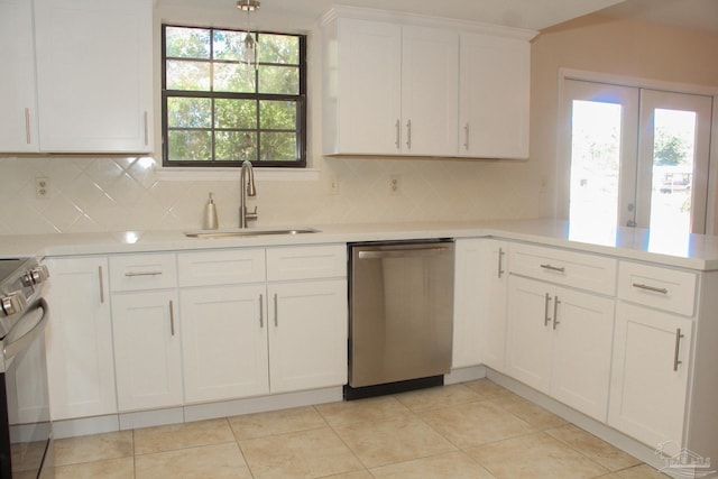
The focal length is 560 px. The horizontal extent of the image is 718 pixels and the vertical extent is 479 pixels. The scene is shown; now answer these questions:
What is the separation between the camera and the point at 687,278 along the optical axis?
2.00 meters

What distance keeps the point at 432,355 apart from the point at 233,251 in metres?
1.21

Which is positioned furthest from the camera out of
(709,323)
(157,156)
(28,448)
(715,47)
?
(715,47)

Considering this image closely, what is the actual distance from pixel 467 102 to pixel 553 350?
5.10ft

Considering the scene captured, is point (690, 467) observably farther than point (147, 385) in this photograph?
No

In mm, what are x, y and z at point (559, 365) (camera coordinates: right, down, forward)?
(946, 594, 2631)

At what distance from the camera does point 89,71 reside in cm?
261

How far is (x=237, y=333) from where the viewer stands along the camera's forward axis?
2654mm

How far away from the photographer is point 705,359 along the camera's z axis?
202 centimetres

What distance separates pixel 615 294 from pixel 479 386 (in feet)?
3.60

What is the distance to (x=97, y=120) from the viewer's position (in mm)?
2637

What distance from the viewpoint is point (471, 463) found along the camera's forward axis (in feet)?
7.52

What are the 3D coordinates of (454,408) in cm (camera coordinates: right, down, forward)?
(49, 86, 284)

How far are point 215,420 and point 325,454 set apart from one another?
2.14ft

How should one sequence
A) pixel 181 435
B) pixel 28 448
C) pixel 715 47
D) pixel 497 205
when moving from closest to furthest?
1. pixel 28 448
2. pixel 181 435
3. pixel 497 205
4. pixel 715 47

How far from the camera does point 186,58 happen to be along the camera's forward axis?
3.14 meters

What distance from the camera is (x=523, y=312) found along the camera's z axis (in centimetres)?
288

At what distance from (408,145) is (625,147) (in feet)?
6.66

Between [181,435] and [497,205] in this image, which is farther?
[497,205]

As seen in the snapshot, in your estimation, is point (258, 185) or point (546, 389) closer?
point (546, 389)

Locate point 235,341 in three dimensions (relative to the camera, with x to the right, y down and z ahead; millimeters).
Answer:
(-590, 486, 2652)

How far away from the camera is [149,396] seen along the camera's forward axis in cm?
255

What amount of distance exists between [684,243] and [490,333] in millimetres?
1123
